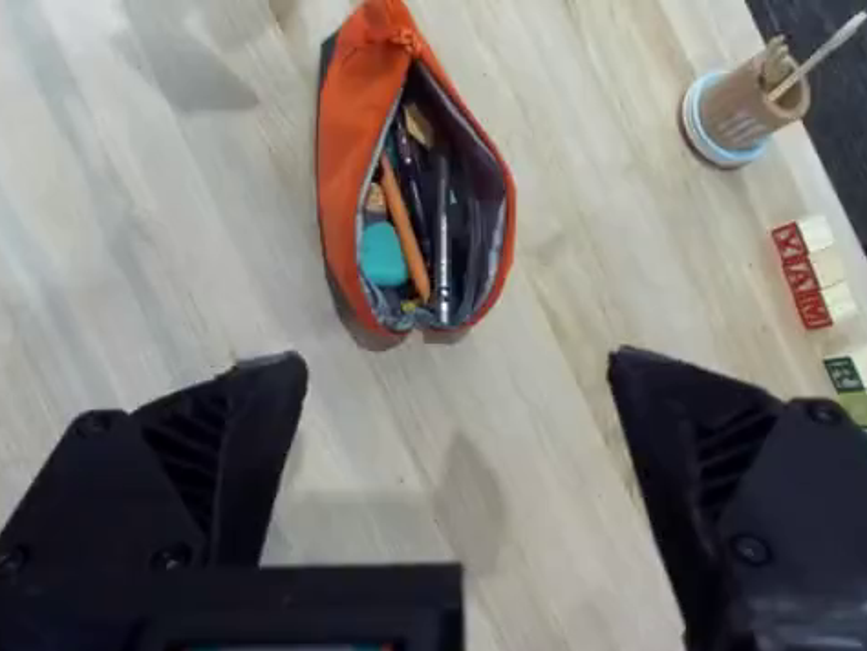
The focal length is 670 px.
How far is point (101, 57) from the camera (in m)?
0.433
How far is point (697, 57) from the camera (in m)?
0.577
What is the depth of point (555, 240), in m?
0.510
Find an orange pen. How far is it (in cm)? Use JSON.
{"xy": [397, 209], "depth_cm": 42.8}
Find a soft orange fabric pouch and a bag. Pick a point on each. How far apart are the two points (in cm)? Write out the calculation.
Soft orange fabric pouch: at (381, 63), depth ≈ 39.6 cm
Bag: at (414, 172), depth ≈ 44.4 cm
Difference across the image ≈ 5.7 cm
Depth difference = 44.4 − 39.6 = 4.8 cm
Total distance = √(difference across the image² + depth difference²) = √(5.7² + 4.8²) = 7.5 cm
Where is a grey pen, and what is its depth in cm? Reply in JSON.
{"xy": [441, 258], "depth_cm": 42.7}
